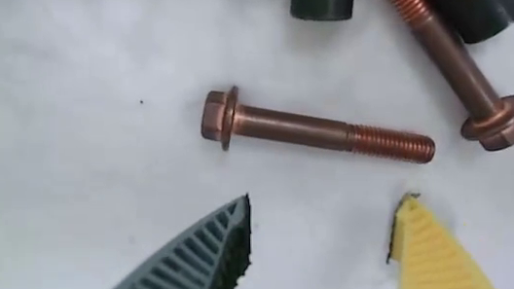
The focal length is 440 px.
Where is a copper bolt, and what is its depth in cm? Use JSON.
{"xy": [315, 129], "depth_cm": 13.8}
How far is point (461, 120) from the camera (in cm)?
14.3
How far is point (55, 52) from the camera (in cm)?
14.2
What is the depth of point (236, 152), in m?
0.150
